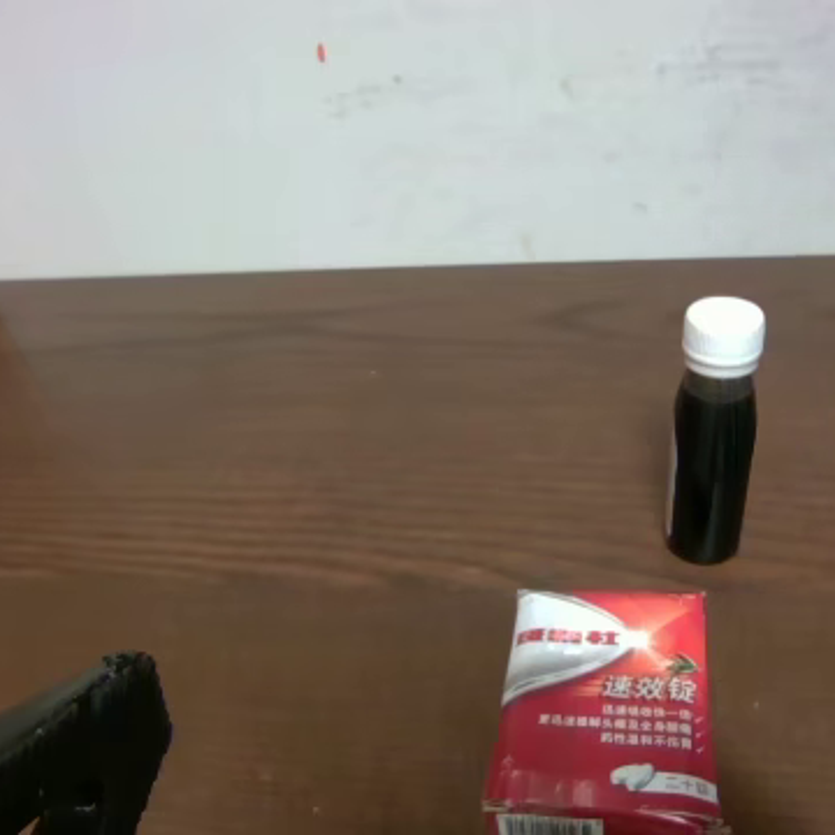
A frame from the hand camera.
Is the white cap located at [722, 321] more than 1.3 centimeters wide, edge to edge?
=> Yes.
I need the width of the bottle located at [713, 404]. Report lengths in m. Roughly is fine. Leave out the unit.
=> 0.03
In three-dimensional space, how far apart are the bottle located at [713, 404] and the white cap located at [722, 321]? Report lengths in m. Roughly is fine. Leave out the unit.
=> 0.03
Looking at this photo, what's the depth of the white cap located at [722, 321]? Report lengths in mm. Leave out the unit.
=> 274
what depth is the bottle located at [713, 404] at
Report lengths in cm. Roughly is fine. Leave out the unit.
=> 29
